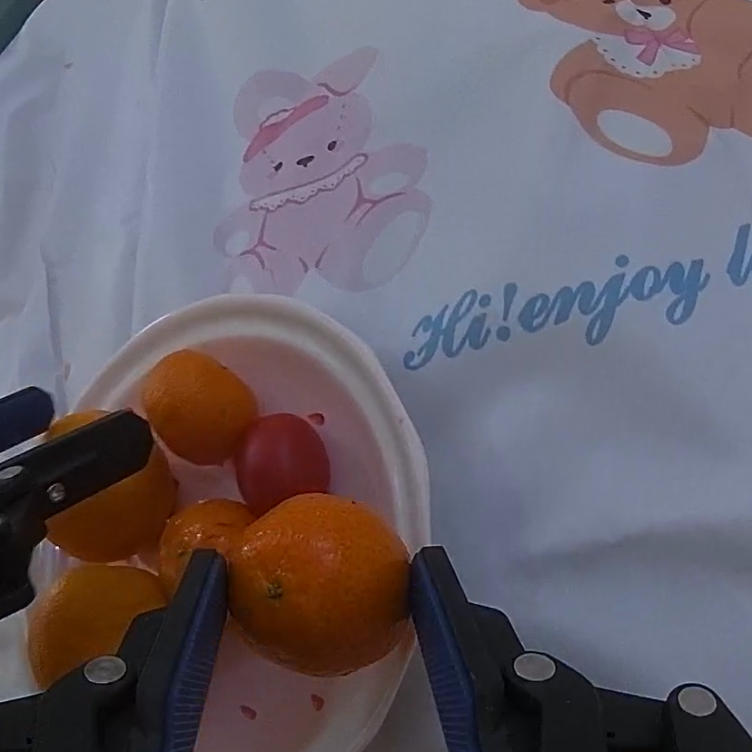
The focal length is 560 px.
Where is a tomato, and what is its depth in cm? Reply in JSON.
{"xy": [282, 459], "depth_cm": 18.0}
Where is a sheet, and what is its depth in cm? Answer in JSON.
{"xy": [665, 139], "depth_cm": 13.9}
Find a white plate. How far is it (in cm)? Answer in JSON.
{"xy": [276, 733], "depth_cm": 16.8}
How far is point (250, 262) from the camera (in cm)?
24.4
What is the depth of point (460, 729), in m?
0.08
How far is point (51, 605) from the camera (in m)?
0.17
